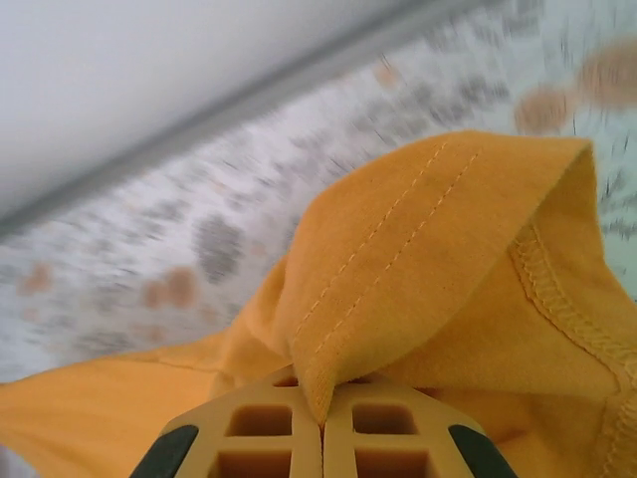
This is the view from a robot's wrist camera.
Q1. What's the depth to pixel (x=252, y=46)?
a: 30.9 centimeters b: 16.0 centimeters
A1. a

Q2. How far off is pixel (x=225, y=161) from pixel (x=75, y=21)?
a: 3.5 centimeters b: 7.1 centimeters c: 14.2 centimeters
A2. c

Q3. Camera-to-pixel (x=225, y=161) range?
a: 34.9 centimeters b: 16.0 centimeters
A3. a

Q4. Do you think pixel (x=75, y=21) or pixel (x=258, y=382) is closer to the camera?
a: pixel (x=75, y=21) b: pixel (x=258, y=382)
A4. b

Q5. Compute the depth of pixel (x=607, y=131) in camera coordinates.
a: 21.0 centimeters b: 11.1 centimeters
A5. a

